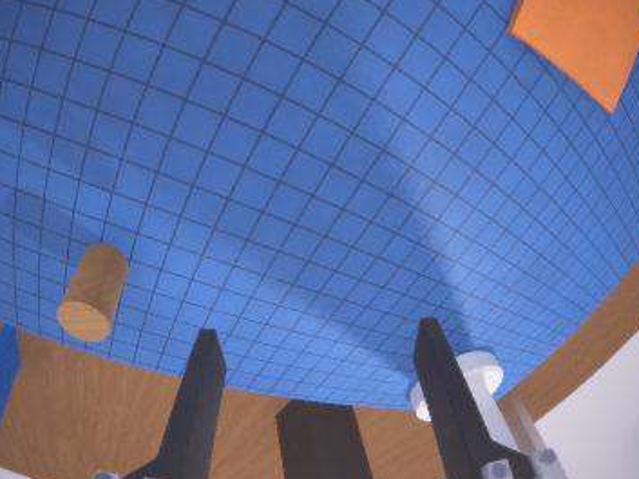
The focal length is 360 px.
1. whether the spot at pixel x=127, y=329 is farther from the viewer than the tile seen at x=585, y=2
yes
2. whether the spot at pixel x=181, y=333 is farther from the viewer than the cylinder seen at x=93, y=293
yes
3. whether the spot at pixel x=489, y=337 is farther from the viewer than the spot at pixel x=507, y=116
yes
4. whether the spot at pixel x=522, y=8 is farther from the viewer than the spot at pixel x=328, y=460
no
